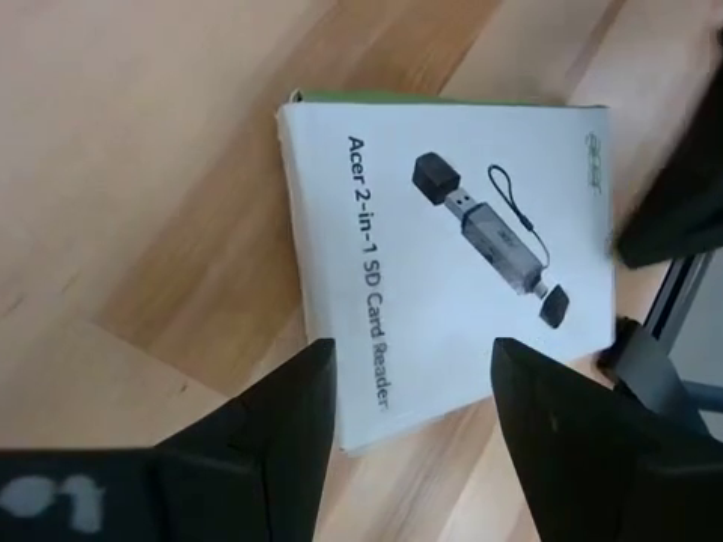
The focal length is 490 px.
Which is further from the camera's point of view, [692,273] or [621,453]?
[692,273]

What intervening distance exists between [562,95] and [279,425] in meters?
0.16

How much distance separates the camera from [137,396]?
0.11m

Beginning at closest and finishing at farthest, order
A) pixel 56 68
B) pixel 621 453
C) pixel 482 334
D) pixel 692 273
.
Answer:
1. pixel 621 453
2. pixel 56 68
3. pixel 482 334
4. pixel 692 273

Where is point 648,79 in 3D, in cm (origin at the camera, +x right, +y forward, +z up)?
(11.9, 19.8, 8.0)

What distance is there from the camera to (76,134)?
99mm

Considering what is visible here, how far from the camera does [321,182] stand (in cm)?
10.9

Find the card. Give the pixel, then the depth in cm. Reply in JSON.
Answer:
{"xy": [463, 256], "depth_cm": 13.1}

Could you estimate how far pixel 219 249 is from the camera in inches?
4.52

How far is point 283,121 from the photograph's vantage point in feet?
0.35

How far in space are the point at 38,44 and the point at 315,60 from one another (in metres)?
0.06

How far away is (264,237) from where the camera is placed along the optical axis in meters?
0.12

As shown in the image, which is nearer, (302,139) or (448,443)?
(302,139)

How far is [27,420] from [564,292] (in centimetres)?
14.7

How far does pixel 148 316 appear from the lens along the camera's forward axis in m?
0.11

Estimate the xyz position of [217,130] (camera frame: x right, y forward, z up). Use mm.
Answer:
(-33, 113, 32)

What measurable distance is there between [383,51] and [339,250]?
0.198 feet

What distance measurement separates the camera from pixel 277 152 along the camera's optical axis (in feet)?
0.40
